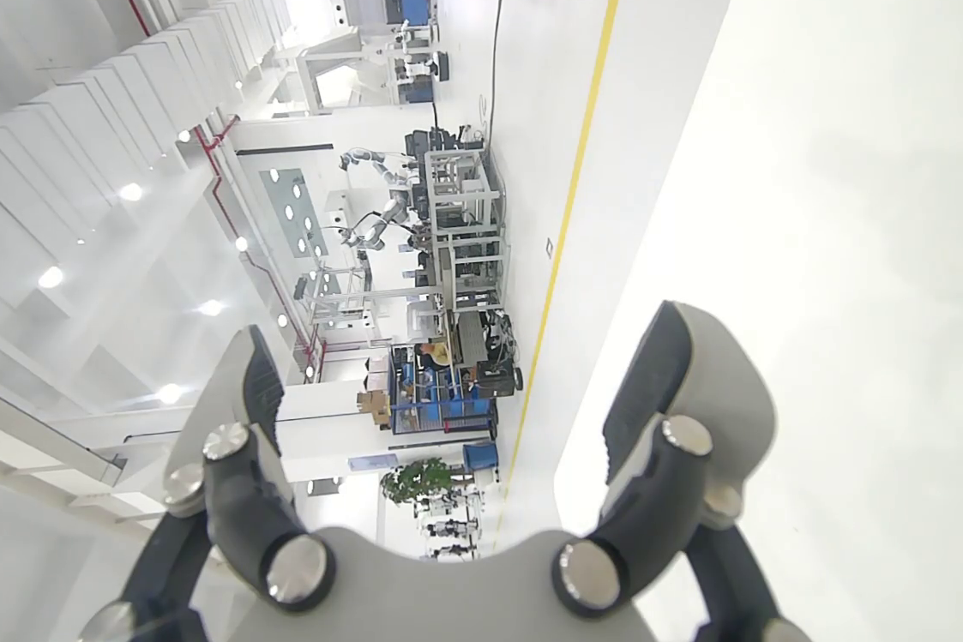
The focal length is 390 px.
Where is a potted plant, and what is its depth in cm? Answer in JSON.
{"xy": [427, 476], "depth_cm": 578.5}
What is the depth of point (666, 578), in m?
0.419
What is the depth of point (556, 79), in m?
2.339
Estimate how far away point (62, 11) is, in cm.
430.1
